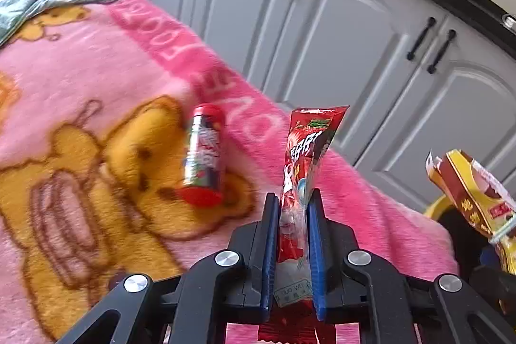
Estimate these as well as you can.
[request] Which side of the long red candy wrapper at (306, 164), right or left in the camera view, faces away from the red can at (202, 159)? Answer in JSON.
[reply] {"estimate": "right"}
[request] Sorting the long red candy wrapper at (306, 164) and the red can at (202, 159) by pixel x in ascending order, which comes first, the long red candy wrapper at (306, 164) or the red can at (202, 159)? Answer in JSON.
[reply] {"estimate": "the red can"}
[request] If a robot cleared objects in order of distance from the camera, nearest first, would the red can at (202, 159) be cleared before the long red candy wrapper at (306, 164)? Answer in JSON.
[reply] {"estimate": "no"}
